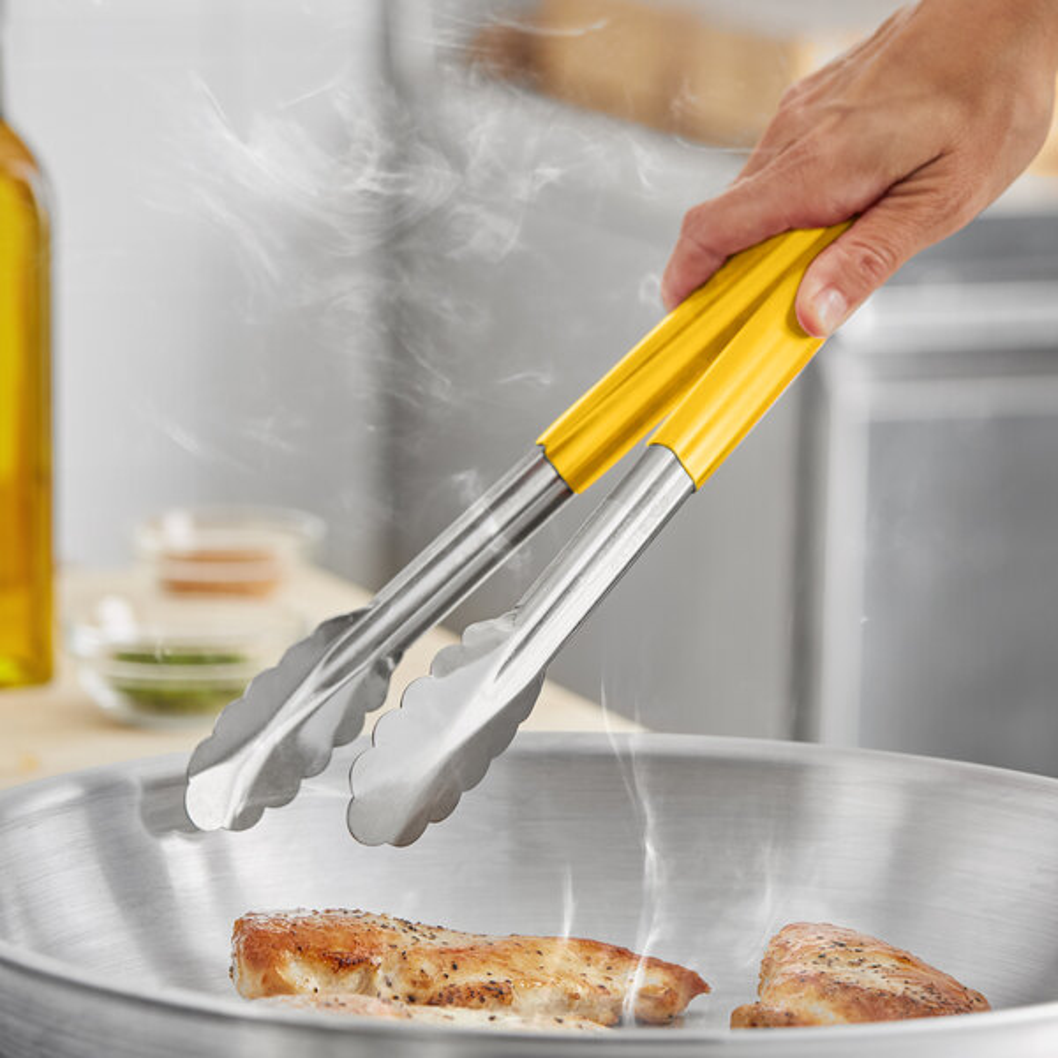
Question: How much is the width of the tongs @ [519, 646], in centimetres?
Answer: 5 cm

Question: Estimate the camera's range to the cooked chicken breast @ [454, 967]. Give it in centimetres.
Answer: 74 cm

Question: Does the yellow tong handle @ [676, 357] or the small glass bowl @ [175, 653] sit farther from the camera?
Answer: The small glass bowl

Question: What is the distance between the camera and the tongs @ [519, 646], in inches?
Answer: 28 in

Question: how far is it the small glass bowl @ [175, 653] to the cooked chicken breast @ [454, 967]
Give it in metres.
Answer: 0.40 m

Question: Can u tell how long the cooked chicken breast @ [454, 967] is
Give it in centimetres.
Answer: 14 cm

